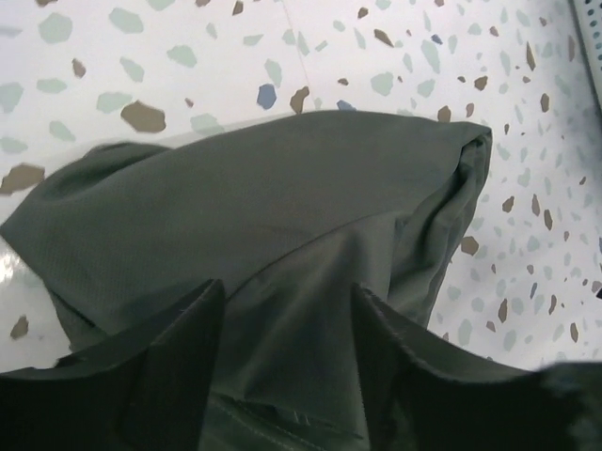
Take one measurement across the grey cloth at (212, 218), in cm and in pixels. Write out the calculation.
Real size ≈ 22.5 cm
Edges: (59, 171), (437, 288)
Apparent size = √((437 - 59)² + (288 - 171)²) = 396 px
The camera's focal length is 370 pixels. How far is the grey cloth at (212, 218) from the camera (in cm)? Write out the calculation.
Distance = focal length · real size / apparent size = 370 · 22.5 / 396 = 21.0 cm
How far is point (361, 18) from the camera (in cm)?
25.3
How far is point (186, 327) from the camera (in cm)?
9.9
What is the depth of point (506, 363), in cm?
31.5
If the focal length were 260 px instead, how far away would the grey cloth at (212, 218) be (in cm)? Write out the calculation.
Distance = focal length · real size / apparent size = 260 · 22.5 / 396 = 14.8 cm
